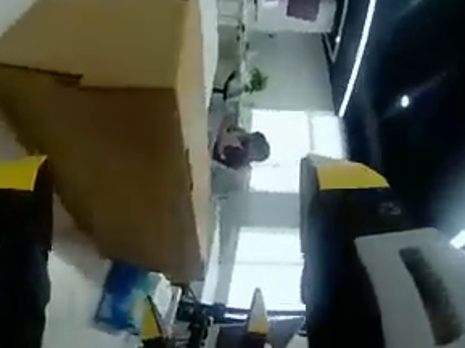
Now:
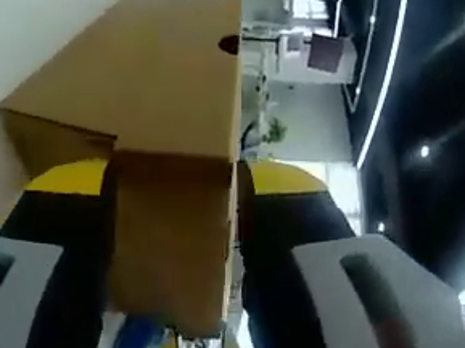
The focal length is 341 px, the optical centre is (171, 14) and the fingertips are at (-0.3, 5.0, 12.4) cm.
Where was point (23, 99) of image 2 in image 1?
[0, 51]
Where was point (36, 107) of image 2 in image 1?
[12, 57]
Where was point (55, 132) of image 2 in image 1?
[24, 75]
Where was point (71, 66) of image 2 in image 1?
[40, 17]
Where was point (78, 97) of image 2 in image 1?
[43, 41]
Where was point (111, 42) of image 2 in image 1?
out of view
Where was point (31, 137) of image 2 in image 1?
[5, 84]
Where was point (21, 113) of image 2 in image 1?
out of view
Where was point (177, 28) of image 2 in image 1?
out of view
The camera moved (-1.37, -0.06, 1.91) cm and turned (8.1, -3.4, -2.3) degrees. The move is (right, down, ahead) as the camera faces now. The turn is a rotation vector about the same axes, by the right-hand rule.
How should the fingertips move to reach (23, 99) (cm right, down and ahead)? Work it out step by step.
In image 1: (0, 51)
Lens distortion: too large to triangulate
Estimated depth ≈ 14.7 cm
Right of the camera ≈ -7.0 cm
Down from the camera ≈ 4.0 cm
From the fingertips = (right, down, depth) - fingertips = (-7.0, 4.0, 14.7) - (-0.3, 5.0, 12.4) = (-6.7, -1.0, 2.3) cm
Would the fingertips close on that exact spot? no
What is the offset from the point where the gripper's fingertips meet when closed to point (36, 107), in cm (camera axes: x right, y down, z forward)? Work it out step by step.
In image 1: (12, 57)
Lens distortion: too large to triangulate
Estimated depth ≈ 14.1 cm
Right of the camera ≈ -6.1 cm
Down from the camera ≈ 4.2 cm
From the fingertips = (right, down, depth) - fingertips = (-6.1, 4.2, 14.1) - (-0.3, 5.0, 12.4) = (-5.8, -0.8, 1.7) cm
Would the fingertips close on that exact spot? no
